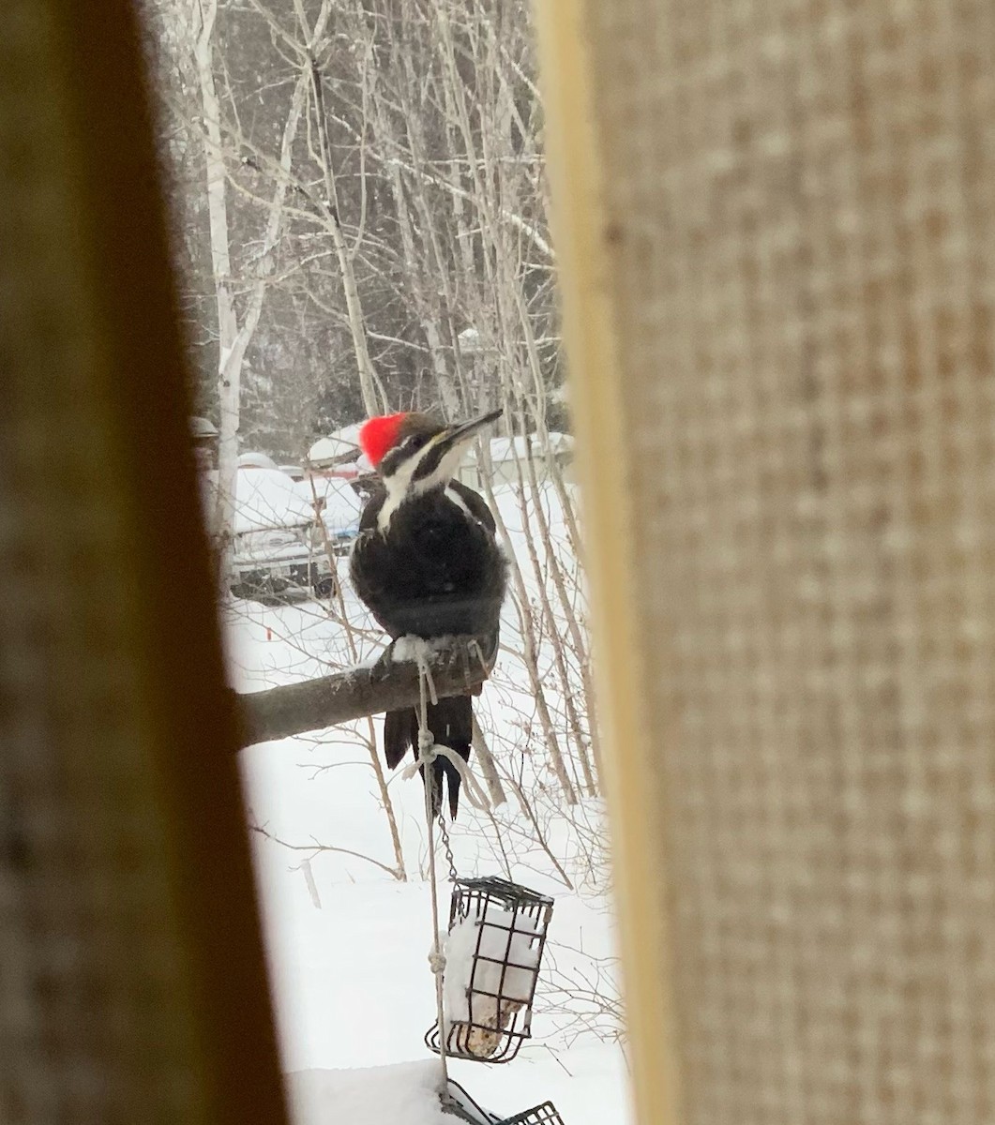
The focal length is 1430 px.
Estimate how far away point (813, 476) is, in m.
0.590
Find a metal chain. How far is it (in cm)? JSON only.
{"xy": [447, 846], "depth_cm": 127.1}
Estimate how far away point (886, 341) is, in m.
0.581
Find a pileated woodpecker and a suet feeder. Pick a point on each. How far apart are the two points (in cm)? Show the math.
Pileated woodpecker: at (427, 566), depth ≈ 122.4 cm
Suet feeder: at (490, 968), depth ≈ 123.5 cm
Offset in the image plane ≈ 35.3 cm
Depth offset = 123.5 - 122.4 = 1.1 cm
Straight-line distance = √(offset in the image plane² + depth offset²) = √(35.3² + 1.1²) = 35.3 cm
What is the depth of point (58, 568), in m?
0.564
